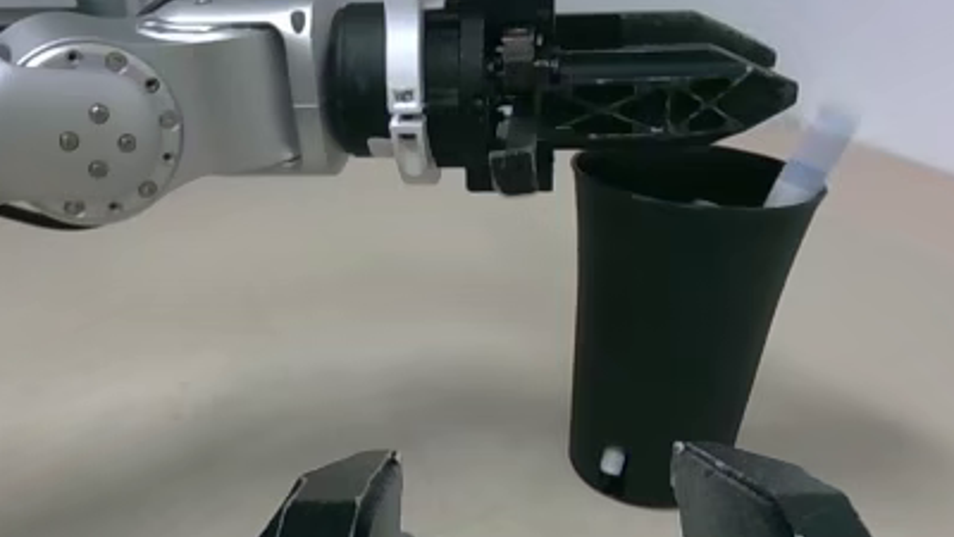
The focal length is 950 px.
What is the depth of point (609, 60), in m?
0.26
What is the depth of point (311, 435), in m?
0.35
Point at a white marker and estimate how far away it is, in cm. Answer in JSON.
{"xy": [826, 142], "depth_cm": 27.0}
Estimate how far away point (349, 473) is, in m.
0.09
